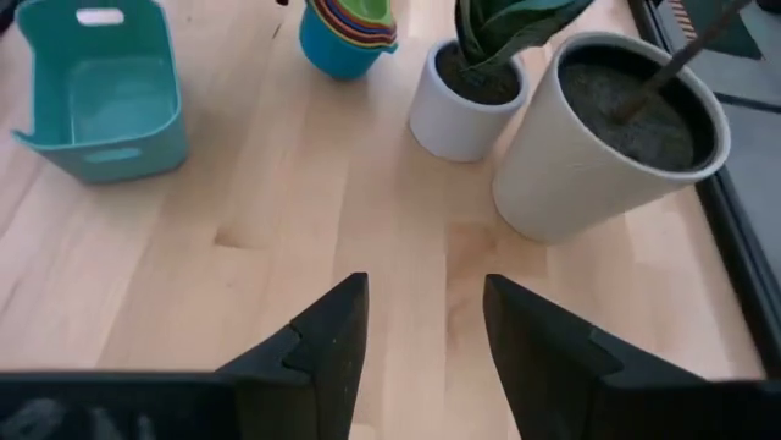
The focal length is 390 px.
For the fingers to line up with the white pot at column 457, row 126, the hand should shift 5.1 cm right.
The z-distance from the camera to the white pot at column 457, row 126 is 35.1 cm.
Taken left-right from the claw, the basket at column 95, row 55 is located 26.8 cm left.
